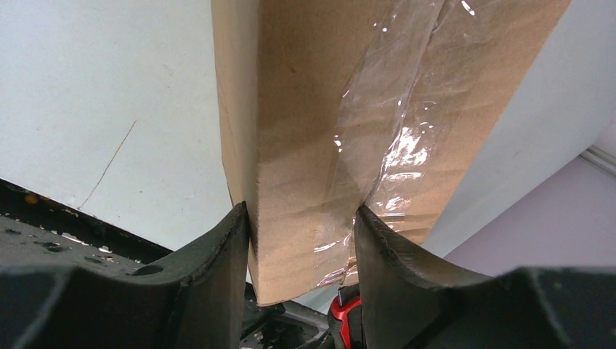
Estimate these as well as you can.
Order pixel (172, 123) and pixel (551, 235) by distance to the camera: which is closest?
The nearer one is pixel (172, 123).
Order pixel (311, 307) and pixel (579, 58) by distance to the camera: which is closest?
The nearer one is pixel (579, 58).
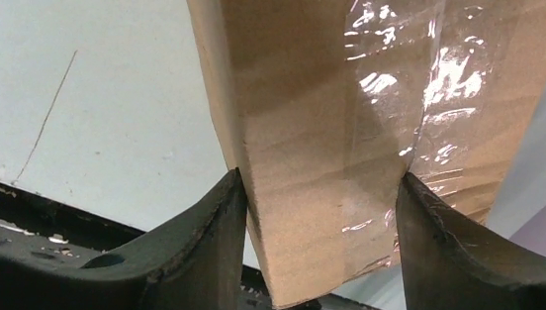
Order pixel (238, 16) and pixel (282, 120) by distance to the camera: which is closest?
The nearer one is pixel (238, 16).
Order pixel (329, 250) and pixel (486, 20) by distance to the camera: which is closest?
The nearer one is pixel (486, 20).
